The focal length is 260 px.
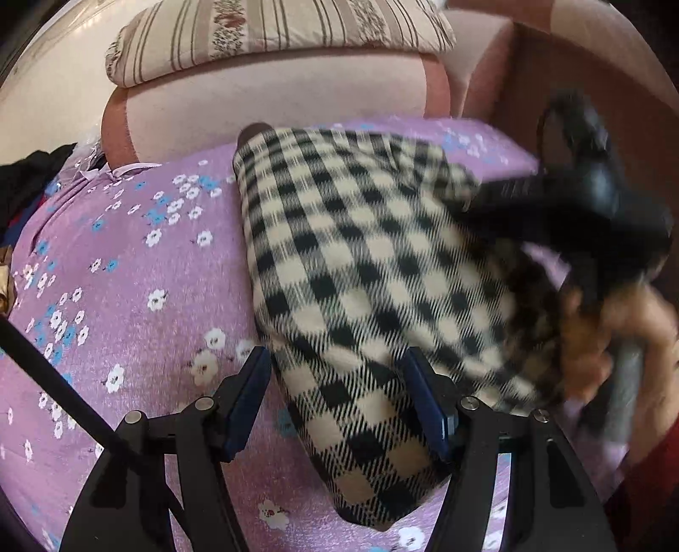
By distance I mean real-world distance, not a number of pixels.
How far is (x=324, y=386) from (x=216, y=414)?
0.178 ft

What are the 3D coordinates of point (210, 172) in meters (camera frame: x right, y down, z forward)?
(-0.184, -0.161, 0.323)

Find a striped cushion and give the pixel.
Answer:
(276, 30)

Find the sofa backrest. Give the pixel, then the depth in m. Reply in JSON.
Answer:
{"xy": [276, 101], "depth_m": 0.388}

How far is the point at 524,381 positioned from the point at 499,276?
73 mm

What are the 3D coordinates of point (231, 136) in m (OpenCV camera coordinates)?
(-0.199, -0.275, 0.406)

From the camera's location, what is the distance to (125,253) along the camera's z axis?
22.9 centimetres

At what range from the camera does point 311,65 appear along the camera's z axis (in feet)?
1.174

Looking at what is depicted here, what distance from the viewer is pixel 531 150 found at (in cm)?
45.2

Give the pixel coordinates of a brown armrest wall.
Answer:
(572, 85)

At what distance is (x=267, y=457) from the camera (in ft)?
0.430

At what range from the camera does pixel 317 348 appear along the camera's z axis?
0.120 m

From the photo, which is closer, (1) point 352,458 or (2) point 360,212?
(1) point 352,458

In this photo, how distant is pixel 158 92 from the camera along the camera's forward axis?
0.295m

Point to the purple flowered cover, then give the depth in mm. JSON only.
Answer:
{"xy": [127, 276], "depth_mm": 210}

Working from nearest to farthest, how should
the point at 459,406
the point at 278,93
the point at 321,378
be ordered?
the point at 459,406 → the point at 321,378 → the point at 278,93

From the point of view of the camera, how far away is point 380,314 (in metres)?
0.132

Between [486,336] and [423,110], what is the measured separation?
0.555 metres

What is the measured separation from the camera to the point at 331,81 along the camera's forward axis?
38.9cm

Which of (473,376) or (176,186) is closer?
(473,376)

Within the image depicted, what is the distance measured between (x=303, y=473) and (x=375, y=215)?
167mm
